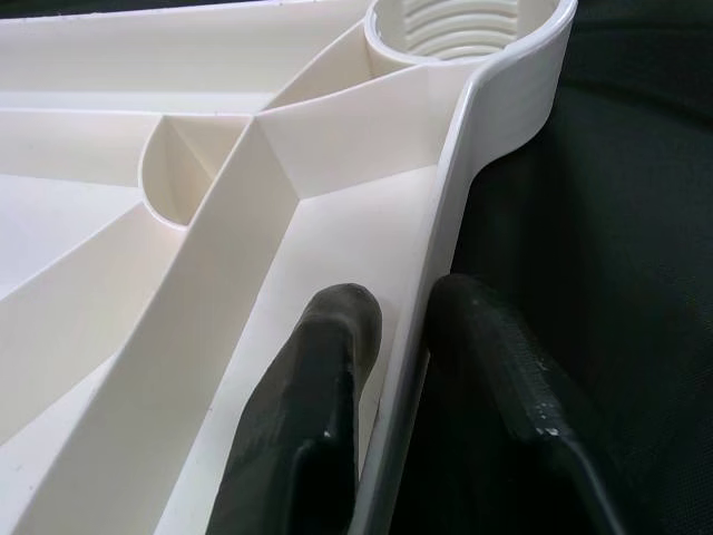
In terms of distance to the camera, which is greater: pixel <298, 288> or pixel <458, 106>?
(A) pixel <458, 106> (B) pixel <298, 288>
(B) pixel <298, 288>
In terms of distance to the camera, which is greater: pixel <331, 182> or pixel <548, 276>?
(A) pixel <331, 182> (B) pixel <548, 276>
(A) pixel <331, 182>
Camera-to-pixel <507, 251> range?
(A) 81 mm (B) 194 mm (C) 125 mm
(C) 125 mm
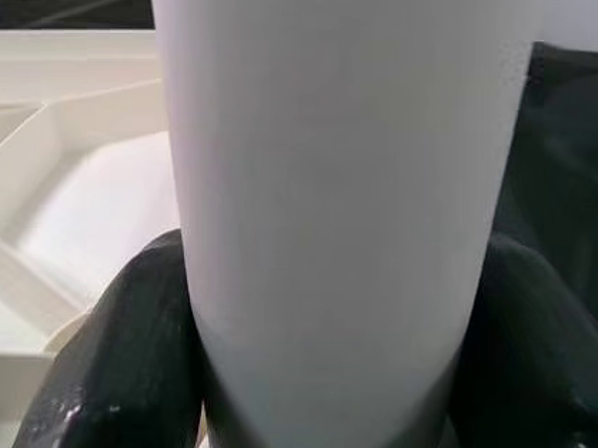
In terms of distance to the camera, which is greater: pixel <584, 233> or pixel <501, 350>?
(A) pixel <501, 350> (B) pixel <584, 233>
(B) pixel <584, 233>
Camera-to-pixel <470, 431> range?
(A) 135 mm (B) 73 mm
(B) 73 mm
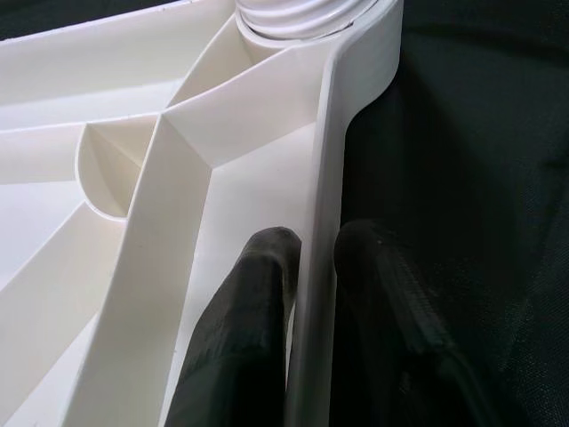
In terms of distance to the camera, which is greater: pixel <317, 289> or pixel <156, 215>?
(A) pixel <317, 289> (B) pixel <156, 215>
(B) pixel <156, 215>
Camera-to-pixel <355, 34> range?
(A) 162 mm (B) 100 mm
(B) 100 mm
